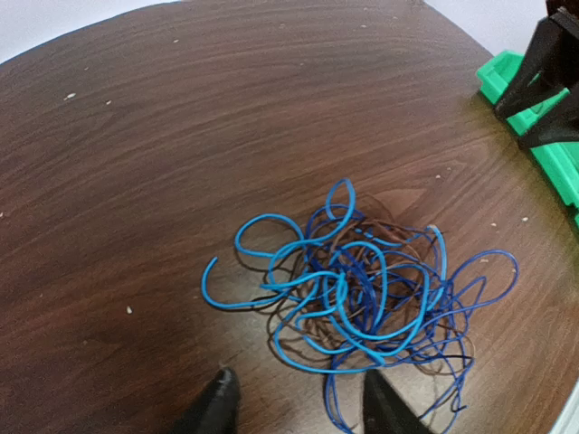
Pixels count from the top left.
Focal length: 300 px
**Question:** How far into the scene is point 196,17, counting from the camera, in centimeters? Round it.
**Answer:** 33

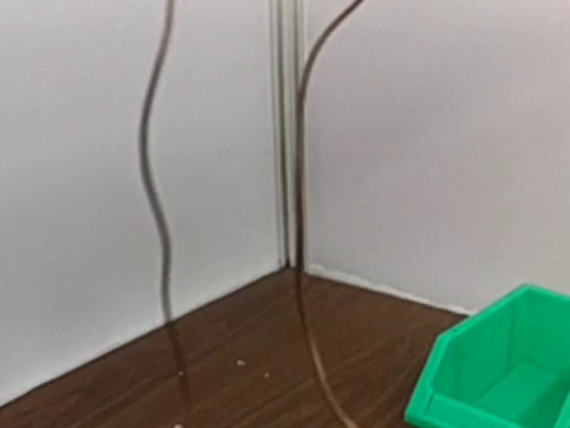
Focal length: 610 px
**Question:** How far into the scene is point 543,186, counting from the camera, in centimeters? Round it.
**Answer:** 61

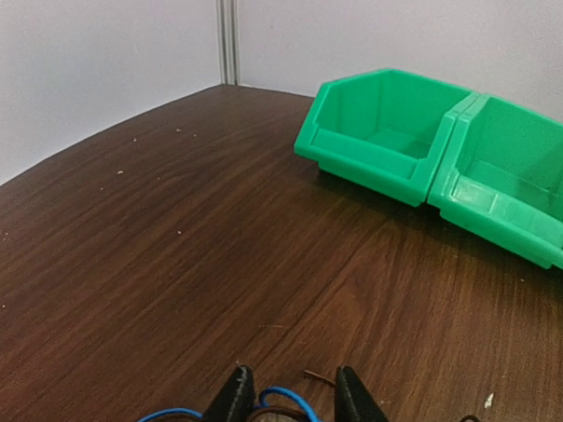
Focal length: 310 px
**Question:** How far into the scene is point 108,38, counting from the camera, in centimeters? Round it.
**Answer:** 39

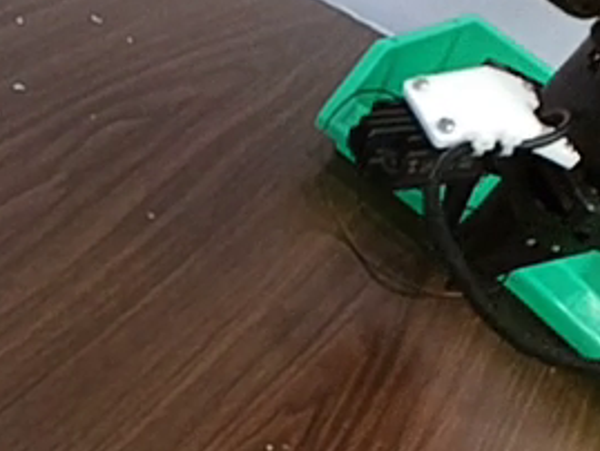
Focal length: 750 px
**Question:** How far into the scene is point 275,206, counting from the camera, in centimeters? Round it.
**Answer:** 45

